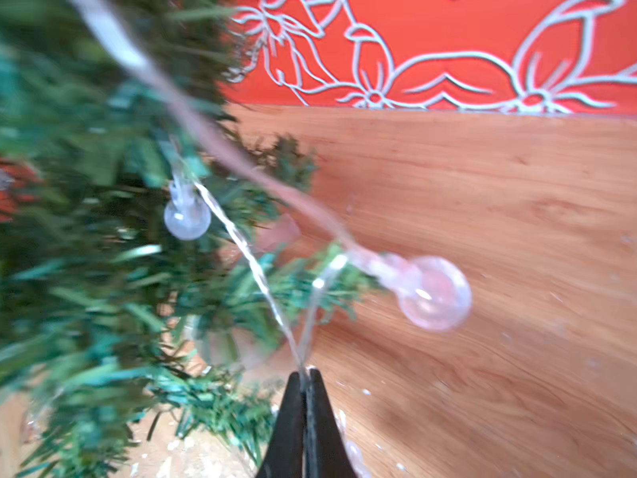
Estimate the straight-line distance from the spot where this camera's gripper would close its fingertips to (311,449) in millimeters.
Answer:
29

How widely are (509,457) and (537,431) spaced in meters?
0.026

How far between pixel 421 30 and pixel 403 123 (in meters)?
0.119

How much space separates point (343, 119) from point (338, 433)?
0.477 meters

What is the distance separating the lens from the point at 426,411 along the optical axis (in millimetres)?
208

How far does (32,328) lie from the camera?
0.066 metres

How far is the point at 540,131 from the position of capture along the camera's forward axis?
1.136 ft

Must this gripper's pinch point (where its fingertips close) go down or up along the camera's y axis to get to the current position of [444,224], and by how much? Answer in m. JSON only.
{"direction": "up", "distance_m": 0.063}

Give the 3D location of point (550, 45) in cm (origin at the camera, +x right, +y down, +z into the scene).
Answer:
(28.6, -22.3, 34.0)

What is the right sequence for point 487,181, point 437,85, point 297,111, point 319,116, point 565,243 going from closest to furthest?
1. point 565,243
2. point 487,181
3. point 437,85
4. point 319,116
5. point 297,111

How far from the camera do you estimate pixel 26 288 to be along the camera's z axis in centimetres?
6.9

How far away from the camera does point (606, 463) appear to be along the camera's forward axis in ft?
0.573

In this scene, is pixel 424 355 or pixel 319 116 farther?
pixel 319 116

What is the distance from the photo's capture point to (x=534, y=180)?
1.002 feet

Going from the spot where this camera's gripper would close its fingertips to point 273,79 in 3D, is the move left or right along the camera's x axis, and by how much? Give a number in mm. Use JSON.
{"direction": "left", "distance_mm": 97}

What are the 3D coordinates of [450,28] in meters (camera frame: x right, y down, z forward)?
(0.182, -0.271, 0.373)

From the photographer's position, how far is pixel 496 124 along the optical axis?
0.374 m

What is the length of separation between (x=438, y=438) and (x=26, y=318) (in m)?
0.236

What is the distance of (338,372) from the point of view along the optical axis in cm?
23.8

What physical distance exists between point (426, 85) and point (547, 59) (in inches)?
5.78

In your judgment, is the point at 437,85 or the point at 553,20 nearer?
the point at 553,20

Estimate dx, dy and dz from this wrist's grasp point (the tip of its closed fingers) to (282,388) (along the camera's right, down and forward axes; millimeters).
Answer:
(-15, 24, 44)

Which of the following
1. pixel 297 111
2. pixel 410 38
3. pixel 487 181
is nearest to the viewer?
pixel 487 181

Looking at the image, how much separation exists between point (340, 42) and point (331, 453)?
1.754ft

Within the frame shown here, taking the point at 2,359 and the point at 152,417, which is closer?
the point at 2,359

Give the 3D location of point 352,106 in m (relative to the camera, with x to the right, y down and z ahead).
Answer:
(0.066, -0.245, 0.530)

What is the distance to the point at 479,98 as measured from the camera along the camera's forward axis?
417mm
